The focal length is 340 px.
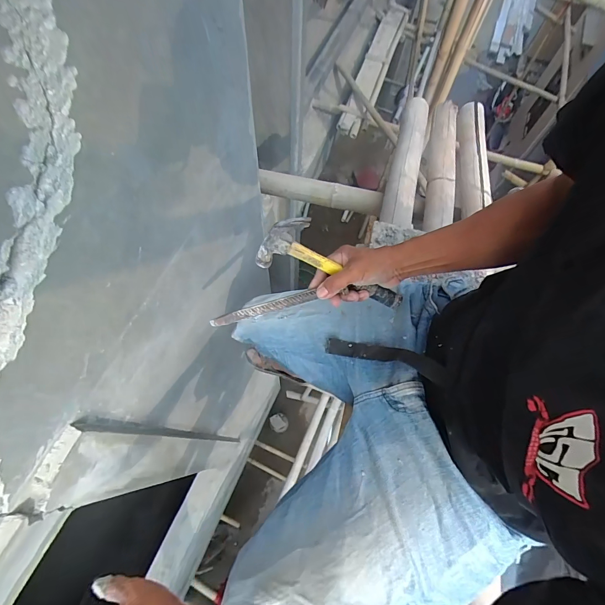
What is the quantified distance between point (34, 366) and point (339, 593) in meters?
0.42

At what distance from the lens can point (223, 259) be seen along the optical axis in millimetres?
689

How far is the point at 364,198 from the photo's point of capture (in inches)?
37.56

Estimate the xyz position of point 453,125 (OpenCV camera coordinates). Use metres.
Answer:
(0.438, -0.511, 0.988)

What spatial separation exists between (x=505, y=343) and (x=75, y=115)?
1.454 feet

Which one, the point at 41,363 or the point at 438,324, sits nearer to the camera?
the point at 41,363

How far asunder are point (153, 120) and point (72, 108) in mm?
108

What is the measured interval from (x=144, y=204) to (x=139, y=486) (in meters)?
0.61

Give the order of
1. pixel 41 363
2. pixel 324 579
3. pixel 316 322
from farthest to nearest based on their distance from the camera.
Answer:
pixel 316 322
pixel 324 579
pixel 41 363

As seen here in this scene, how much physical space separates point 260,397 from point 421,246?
2.02 meters

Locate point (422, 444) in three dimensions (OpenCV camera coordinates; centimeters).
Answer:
(15.3, 18.1, 43.4)

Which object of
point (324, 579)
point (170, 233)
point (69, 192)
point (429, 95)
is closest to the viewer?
point (69, 192)

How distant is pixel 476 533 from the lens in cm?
39.7

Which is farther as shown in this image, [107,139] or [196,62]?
[196,62]

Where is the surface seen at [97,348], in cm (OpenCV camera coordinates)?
(-26.3, 5.9, 43.7)

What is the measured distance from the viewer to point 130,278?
44.4cm

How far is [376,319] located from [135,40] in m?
0.45

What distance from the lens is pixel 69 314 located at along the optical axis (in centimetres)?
36.9

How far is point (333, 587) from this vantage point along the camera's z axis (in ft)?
1.29

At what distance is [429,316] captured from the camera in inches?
20.01

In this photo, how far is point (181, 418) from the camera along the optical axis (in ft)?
2.81

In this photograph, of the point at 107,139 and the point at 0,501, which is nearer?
the point at 107,139

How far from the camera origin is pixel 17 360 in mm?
332
